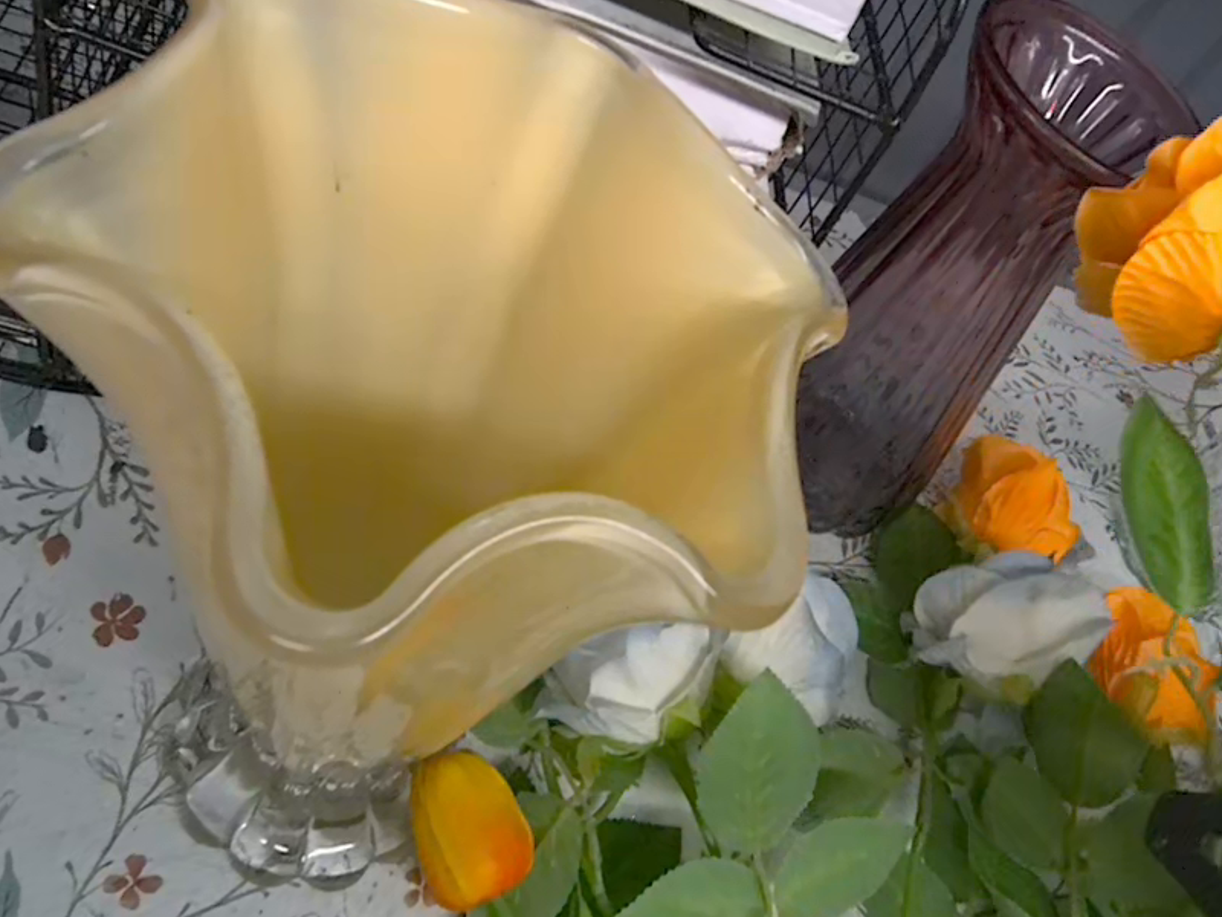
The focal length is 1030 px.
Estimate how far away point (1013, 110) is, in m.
0.33
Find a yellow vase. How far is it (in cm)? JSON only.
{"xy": [446, 315], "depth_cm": 25.1}
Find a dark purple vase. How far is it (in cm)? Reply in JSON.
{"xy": [955, 265], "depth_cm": 38.6}
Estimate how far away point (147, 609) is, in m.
0.34
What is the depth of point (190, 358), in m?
0.14
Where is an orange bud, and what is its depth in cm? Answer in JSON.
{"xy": [466, 812], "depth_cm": 31.3}
